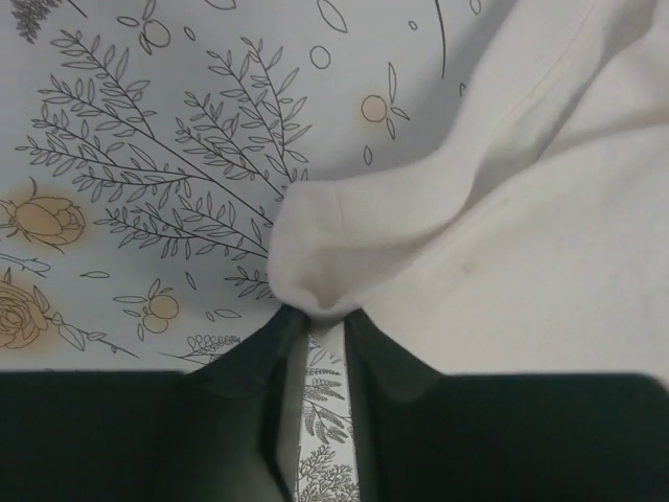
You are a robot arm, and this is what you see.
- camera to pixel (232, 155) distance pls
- 126 mm.
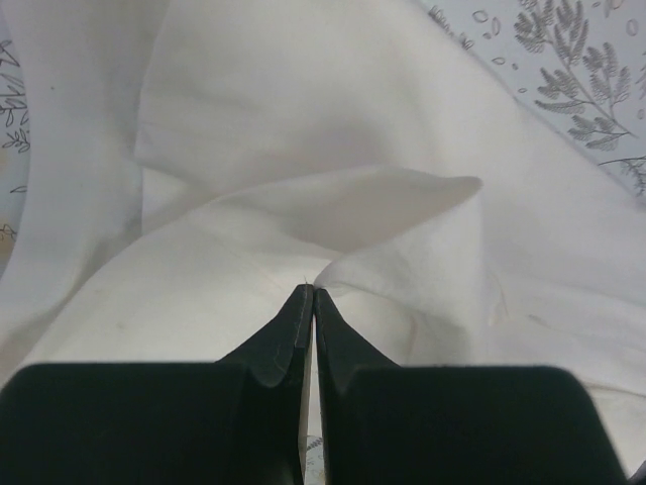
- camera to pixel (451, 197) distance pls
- 190 mm.
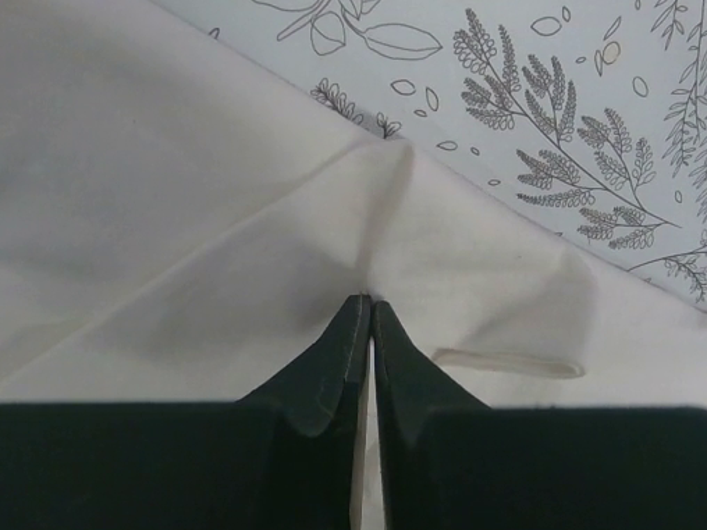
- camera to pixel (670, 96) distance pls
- 160 mm.
